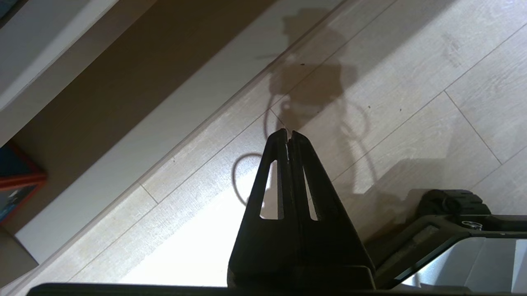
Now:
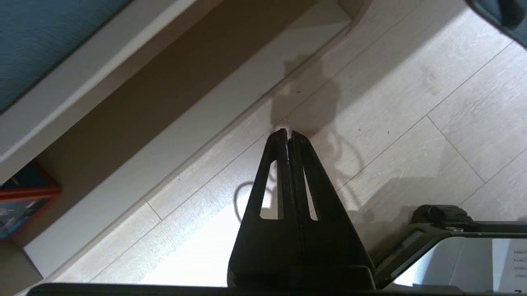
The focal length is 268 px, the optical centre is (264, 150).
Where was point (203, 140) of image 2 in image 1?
[197, 121]
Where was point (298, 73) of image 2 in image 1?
[302, 43]
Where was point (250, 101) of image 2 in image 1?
[248, 76]
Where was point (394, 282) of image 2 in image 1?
[404, 282]
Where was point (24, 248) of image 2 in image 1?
[16, 235]
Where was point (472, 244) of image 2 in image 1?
[493, 244]
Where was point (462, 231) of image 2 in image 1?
[481, 228]
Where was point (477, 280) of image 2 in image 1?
[494, 282]
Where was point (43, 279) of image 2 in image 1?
[39, 266]
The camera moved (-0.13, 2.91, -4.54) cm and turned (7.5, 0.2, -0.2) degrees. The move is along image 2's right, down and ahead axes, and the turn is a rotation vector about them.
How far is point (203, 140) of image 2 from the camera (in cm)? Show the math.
Same point in image 1: (197, 121)
Lens distortion: small
Corrected for the turn = (197, 121) rotated by (-7.5, -0.2, 0.2) degrees = (196, 156)
Parallax in y = 156 - 140 = 16 px
Pixels from centre = 156 - 150 = 6 px
Depth = (focal length * move down - pixels from centre * move ahead) / parallax = (268 * 2.91 - 6 * (-4.54)) / 16 = (779.88 - (-27.24)) / 16 = 807.12 / 16 = 50.4 cm
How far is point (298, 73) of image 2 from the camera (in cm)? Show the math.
Same point in image 1: (302, 43)
Lens distortion: small
Corrected for the turn = (302, 43) rotated by (-7.5, -0.2, 0.2) degrees = (300, 82)
Parallax in y = 82 - 73 = 9 px, too small to triangulate
Depth ~ 58.7 cm
